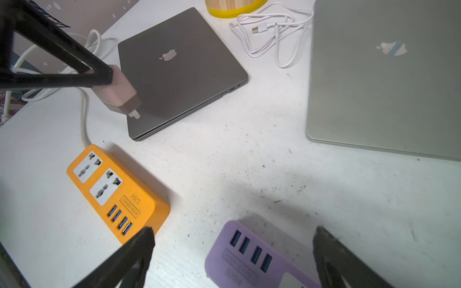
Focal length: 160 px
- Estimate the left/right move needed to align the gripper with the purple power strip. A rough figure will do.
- right: 1 cm
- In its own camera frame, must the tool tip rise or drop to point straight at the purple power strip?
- down
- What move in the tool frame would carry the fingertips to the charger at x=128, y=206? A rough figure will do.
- left: 12 cm, down: 5 cm and forward: 7 cm
